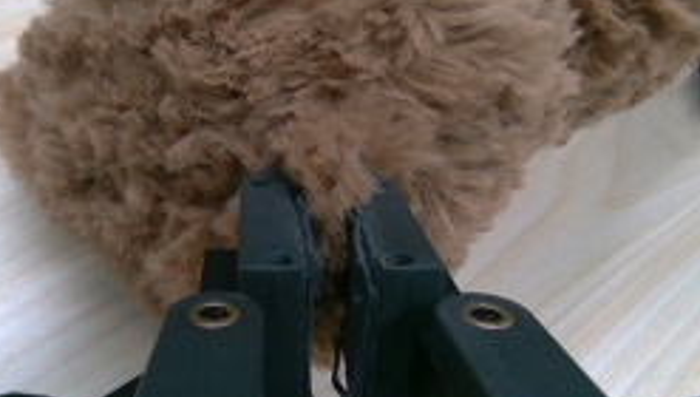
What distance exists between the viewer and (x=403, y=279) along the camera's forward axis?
0.268ft

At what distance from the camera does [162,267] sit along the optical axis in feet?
0.397

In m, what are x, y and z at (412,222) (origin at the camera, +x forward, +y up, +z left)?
(0.093, -0.004, -0.009)

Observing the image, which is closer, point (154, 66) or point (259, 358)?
point (259, 358)

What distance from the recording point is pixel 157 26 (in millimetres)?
112

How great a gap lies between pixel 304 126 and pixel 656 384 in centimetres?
17.2

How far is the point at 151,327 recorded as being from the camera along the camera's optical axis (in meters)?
0.171

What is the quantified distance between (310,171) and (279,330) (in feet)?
0.096

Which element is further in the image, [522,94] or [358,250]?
[522,94]

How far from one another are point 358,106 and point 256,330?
51mm

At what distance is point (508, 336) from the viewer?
0.241ft

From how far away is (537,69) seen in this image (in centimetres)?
12.0

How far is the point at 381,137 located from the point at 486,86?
2.2cm

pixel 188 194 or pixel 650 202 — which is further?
pixel 650 202

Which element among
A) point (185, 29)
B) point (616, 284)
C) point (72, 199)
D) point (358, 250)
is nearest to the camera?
point (358, 250)

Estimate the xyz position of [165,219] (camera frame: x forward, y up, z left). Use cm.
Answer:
(12.3, -0.4, 3.8)

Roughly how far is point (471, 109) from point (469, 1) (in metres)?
0.019

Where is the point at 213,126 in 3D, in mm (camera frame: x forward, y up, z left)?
(112, 13, 26)

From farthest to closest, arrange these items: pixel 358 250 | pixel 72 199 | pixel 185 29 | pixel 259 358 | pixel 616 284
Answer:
1. pixel 616 284
2. pixel 72 199
3. pixel 185 29
4. pixel 358 250
5. pixel 259 358

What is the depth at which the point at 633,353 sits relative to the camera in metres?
0.223

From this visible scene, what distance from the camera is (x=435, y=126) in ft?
0.373

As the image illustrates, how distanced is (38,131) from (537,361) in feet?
0.394

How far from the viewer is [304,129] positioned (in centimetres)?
10.6
